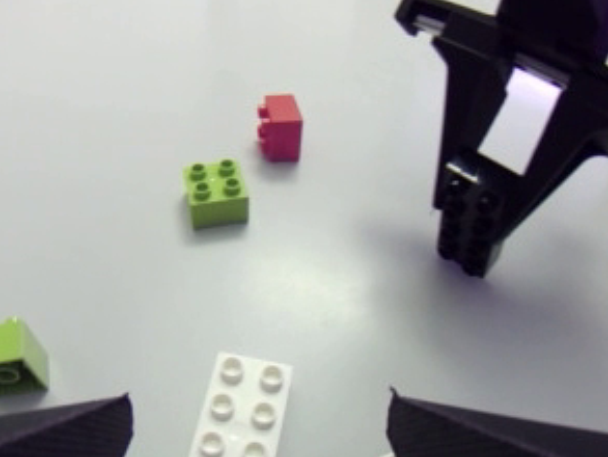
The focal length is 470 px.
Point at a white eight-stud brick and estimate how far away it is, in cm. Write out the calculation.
Location: (235, 435)
Endpoints: (198, 429), (277, 446)
Size in the image = √((277 - 198)² + (446 - 429)²) = 81 px
Actual size ≈ 3.0 cm
Depth = focal length · actual size / size in the image = 470 · 3.0 / 81 = 17.4 cm
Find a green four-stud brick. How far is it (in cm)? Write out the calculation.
Location: (218, 192)
Endpoints: (185, 197), (245, 190)
Size in the image = √((245 - 185)² + (197 - 190)²) = 60 px
Actual size ≈ 3.1 cm
Depth = focal length · actual size / size in the image = 470 · 3.1 / 60 = 24.3 cm
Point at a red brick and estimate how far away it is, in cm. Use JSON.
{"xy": [279, 127], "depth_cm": 26.9}
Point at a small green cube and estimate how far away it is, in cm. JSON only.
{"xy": [3, 354], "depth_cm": 17.2}
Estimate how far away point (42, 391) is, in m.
0.195
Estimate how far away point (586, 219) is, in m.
0.273
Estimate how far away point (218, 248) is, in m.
0.247
